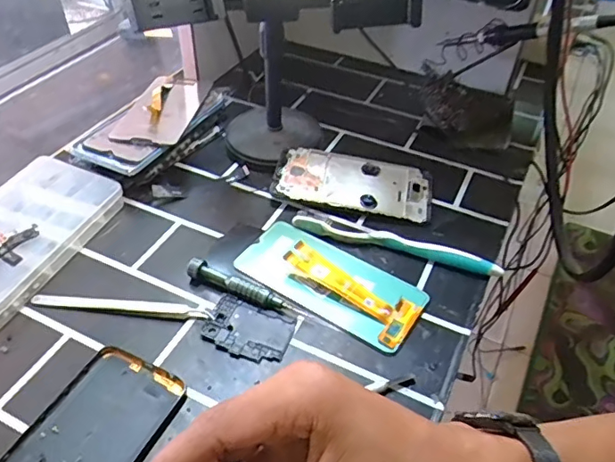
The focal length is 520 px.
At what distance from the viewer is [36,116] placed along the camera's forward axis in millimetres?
540

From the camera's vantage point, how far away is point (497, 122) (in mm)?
573

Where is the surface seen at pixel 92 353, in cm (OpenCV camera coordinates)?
(-15.9, 9.1, 38.6)

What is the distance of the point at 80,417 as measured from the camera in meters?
0.35

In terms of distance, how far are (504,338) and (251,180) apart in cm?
102.8

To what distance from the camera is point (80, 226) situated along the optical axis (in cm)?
46.8

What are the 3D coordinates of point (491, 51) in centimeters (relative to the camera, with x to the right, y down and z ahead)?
(21.1, -20.6, 59.9)

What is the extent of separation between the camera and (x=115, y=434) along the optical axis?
338mm

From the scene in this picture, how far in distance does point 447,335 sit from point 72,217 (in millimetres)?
345

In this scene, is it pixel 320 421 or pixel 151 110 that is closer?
pixel 320 421

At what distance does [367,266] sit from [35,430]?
0.906 feet

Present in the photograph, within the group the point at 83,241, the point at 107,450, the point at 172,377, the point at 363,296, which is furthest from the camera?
the point at 83,241

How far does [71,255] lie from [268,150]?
0.21 meters

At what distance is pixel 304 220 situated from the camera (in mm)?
479

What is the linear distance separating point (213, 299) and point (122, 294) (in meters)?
0.07

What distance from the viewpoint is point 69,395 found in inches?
14.12

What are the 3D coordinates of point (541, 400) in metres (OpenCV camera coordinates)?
(0.539, 0.389, 1.201)

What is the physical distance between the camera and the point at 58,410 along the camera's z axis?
1.148 feet

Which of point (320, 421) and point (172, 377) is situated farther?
point (172, 377)

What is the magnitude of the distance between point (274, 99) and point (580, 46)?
51.0 cm

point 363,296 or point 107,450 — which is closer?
point 107,450

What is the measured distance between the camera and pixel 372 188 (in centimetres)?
51.4

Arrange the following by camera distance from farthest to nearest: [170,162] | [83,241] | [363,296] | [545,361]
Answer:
[545,361], [170,162], [83,241], [363,296]
